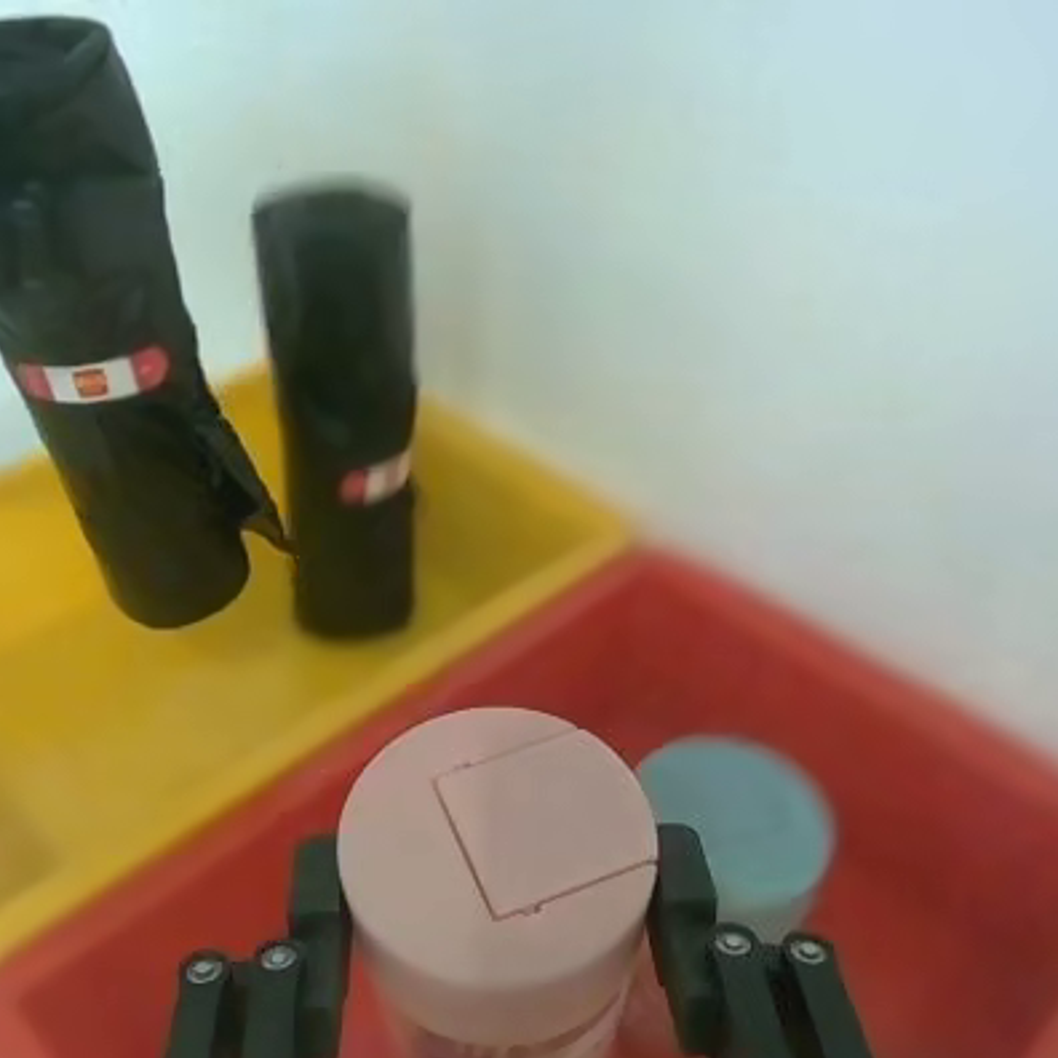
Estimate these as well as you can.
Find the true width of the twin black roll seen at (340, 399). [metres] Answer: Looks like 0.044m.
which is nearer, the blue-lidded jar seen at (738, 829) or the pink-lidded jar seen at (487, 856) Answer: The pink-lidded jar is nearer.
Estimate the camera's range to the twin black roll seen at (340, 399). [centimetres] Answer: It's roughly 32.9cm from the lens.
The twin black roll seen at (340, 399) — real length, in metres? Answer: Approximately 0.155m.
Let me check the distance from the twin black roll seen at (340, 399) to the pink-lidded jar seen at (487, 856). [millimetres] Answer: It comes to 211mm.
